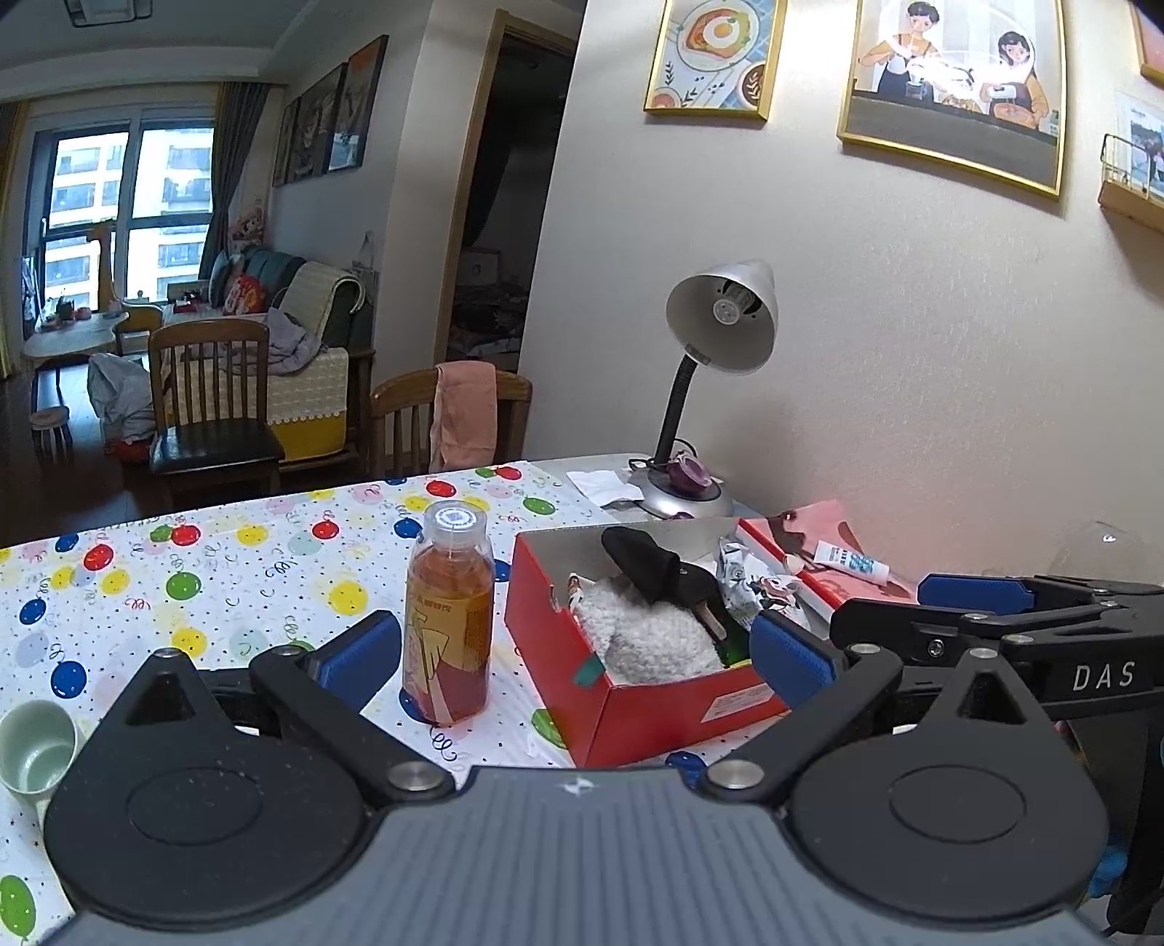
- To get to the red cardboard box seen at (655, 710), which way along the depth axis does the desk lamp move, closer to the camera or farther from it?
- Closer.
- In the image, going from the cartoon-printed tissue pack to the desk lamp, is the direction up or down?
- Up.
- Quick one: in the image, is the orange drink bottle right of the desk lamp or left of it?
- Left.
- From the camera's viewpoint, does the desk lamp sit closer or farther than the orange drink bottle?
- Farther.
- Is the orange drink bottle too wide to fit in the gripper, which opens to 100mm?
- No.
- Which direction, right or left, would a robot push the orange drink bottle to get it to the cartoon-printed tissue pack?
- Right.
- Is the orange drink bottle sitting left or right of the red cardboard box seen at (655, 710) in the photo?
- Left.
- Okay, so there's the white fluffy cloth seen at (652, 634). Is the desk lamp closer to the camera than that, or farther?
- Farther.
